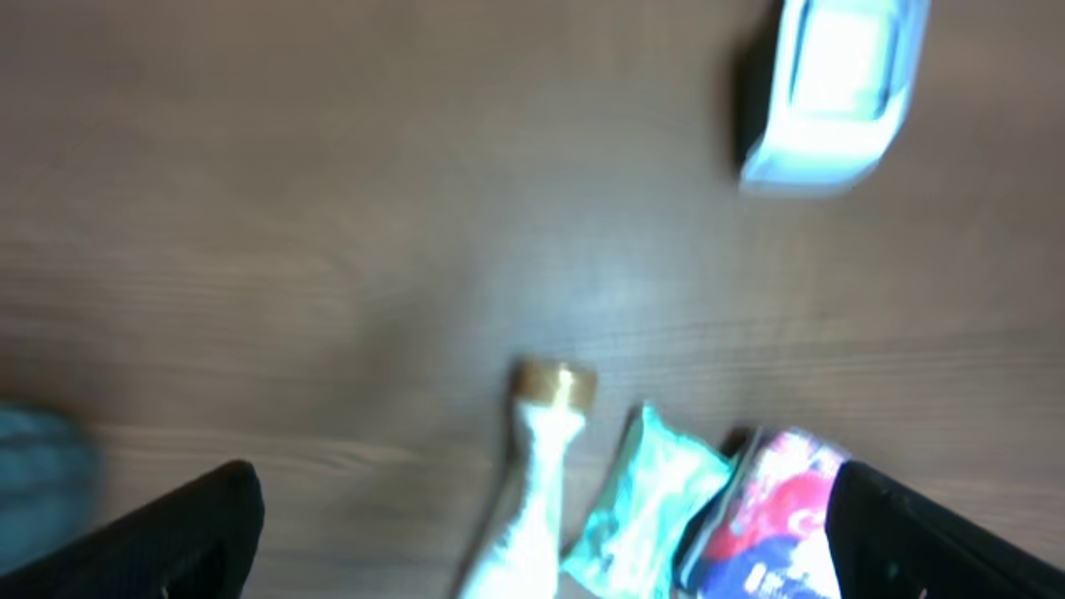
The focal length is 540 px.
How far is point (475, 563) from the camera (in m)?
0.365
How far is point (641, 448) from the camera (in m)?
0.355
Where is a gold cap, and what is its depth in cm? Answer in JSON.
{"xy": [553, 383], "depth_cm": 35.9}
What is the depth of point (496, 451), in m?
0.376
